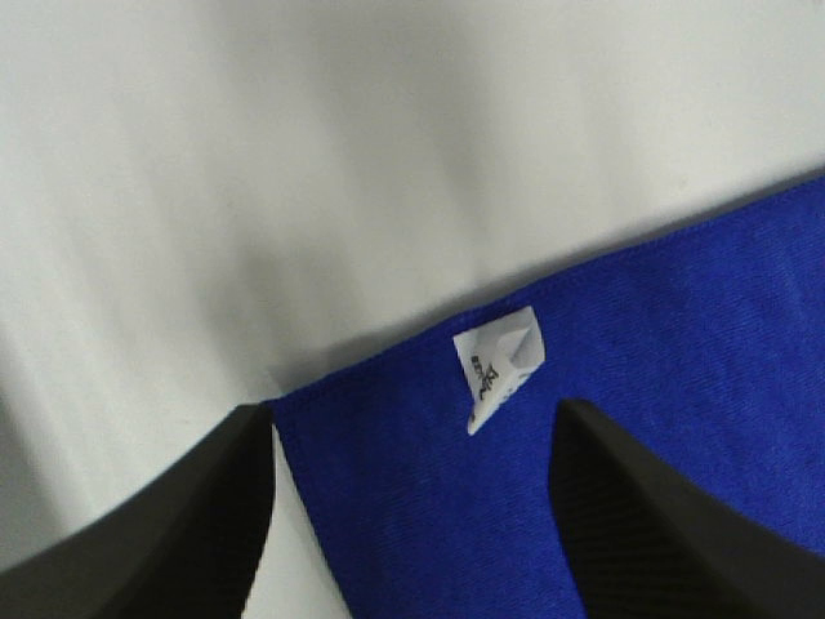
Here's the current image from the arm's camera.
**Question:** Can you see if the tag at pixel column 500, row 365 is left of the fingertips?
**Answer:** no

**Question:** How far must the end effector move forward until its tips are level with the tag at pixel column 500, row 365? Round it.
**Answer:** 5 cm

